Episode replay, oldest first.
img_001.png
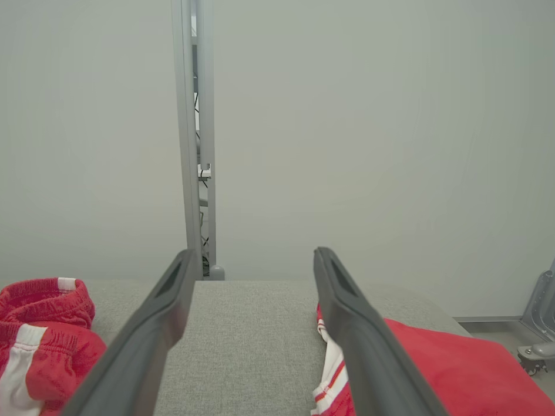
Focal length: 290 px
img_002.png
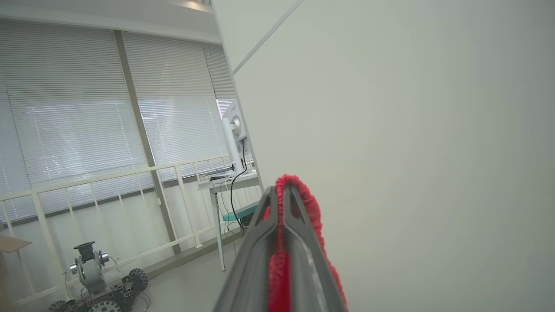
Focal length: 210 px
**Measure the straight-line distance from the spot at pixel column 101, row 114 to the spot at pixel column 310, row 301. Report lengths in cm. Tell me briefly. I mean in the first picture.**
Roughly 55.7 cm.

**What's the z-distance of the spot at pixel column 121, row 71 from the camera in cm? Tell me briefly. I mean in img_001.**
Looks like 56.5 cm.

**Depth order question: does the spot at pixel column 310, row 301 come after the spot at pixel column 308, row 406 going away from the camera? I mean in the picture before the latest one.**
yes

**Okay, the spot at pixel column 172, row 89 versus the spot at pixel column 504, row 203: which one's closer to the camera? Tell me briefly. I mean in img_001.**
The spot at pixel column 172, row 89, it seems.

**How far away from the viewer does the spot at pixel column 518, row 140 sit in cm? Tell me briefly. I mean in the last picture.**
Depth: 23.7 cm.

